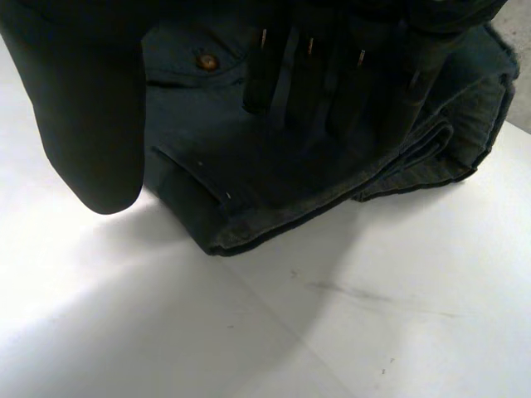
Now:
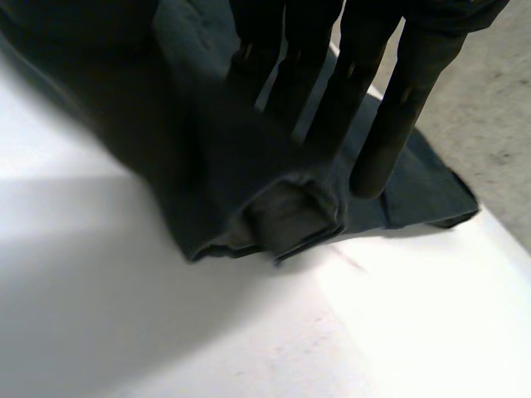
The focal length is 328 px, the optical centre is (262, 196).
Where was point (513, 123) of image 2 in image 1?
[519, 15]
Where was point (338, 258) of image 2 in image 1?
[343, 300]
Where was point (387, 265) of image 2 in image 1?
[411, 274]
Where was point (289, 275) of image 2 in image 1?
[276, 372]
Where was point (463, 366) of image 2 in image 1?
out of view
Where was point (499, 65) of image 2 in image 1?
out of view
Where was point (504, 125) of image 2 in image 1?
[508, 21]
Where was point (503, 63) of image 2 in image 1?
out of view
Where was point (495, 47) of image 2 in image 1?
out of view
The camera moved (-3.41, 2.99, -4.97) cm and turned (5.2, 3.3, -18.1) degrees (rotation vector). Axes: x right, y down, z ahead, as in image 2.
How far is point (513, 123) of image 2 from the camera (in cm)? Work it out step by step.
In image 1: (519, 15)
Lens distortion: small
Corrected for the turn = (519, 15) rotated by (-5.2, -3.3, 18.1) degrees = (517, 136)
Parallax in y = 136 - 123 = 13 px
Pixels from centre = 136 - 196 = -60 px
Depth = (focal length * move down - pixels from centre * move ahead) / parallax = (328 * 2.99 - (-60) * (-4.97)) / 13 = (980.72 - 298.2) / 13 = 682.52 / 13 = 52.5 cm
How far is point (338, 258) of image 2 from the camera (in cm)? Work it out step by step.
In image 1: (343, 300)
Lens distortion: small
Corrected for the turn = (343, 300) rotated by (-5.2, -3.3, 18.1) degrees = (284, 350)
Parallax in y = 350 - 258 = 92 px
Pixels from centre = 350 - 196 = 154 px
Depth = (focal length * move down - pixels from centre * move ahead) / parallax = (328 * 2.99 - 154 * (-4.97)) / 92 = (980.72 - (-765.38)) / 92 = 1746.1 / 92 = 19.0 cm
